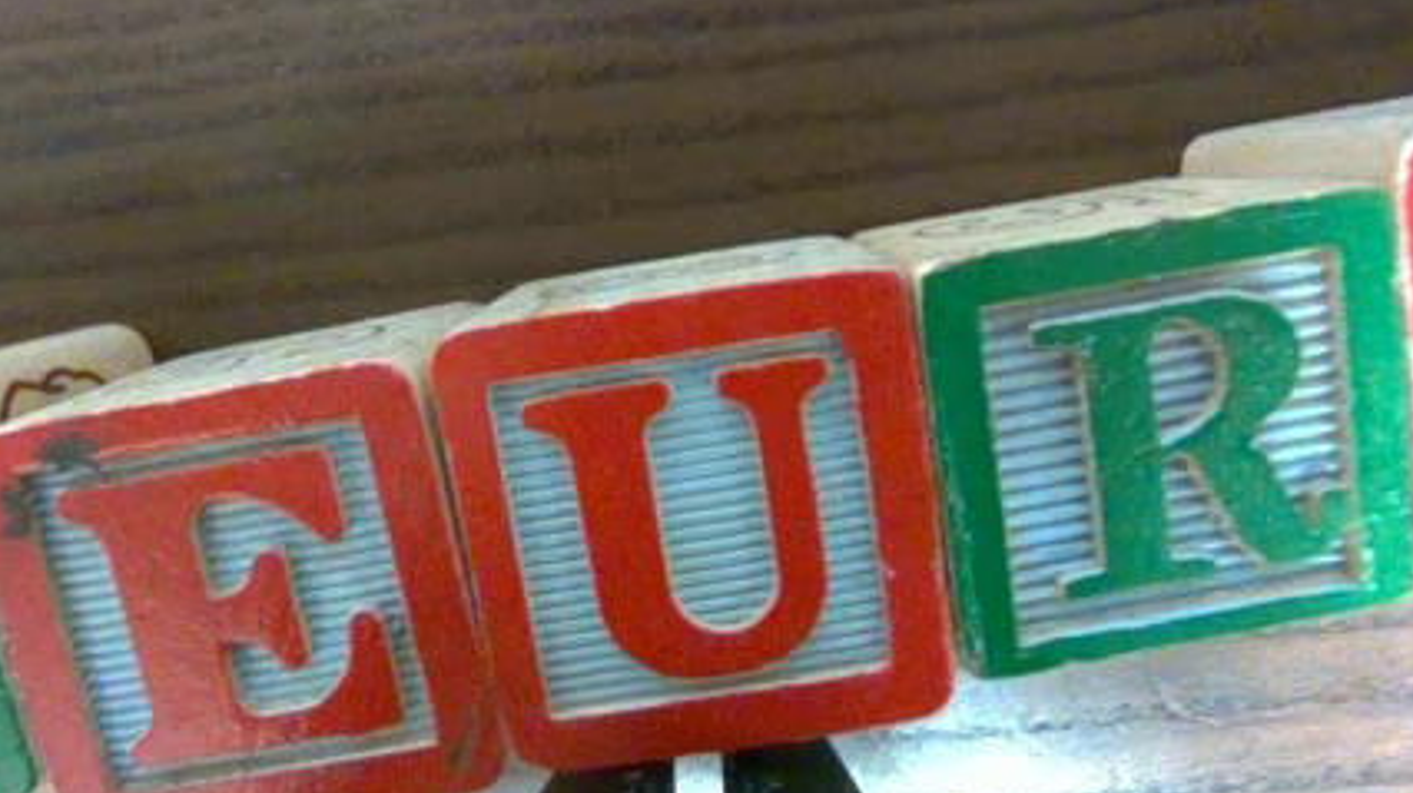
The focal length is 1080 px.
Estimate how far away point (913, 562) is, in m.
0.069
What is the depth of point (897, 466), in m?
0.068
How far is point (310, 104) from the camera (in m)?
0.094
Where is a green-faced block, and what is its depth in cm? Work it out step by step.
Position in the image: (1165, 330)
Edge pixels: (941, 453), (1403, 364)
Size in the image = sqrt((1403 - 941)^2 + (453 - 364)^2) = 470 px
Physical size: about 3.0 cm
Depth = focal length * physical size / size in the image = 1080 * 3.0 / 470 = 6.9 cm
